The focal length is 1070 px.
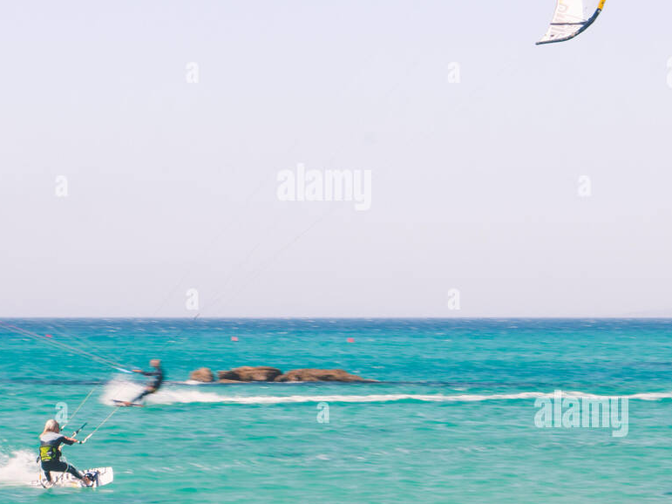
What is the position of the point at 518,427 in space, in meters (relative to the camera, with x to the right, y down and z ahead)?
(6.82, 6.57, 40.24)

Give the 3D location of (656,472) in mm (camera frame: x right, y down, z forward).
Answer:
(8744, 5998, 29368)

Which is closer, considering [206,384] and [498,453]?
[498,453]

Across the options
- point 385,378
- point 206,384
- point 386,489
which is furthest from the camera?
point 385,378

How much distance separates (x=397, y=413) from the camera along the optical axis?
149 ft

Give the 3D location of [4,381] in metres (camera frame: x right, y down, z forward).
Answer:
(-20.27, 7.92, 65.35)

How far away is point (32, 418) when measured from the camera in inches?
1718

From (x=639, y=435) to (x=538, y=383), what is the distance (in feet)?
101

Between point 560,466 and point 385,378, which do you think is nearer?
point 560,466

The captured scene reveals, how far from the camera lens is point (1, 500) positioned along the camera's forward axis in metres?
23.8

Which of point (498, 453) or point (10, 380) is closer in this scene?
point (498, 453)

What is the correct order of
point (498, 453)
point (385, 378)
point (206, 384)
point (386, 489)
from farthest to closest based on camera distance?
point (385, 378), point (206, 384), point (498, 453), point (386, 489)

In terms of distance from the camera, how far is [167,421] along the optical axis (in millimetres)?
40997

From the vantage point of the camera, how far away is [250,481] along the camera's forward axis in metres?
27.4

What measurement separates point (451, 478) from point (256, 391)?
28.4m

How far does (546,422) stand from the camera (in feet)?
136

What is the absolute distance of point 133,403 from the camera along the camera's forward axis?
43.9 m

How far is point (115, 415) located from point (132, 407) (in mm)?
2884

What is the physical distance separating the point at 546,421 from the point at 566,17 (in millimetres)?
20677

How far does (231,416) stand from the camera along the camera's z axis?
43463mm

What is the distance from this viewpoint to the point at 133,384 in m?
66.1

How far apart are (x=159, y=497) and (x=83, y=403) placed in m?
29.7

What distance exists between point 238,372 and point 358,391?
896 centimetres
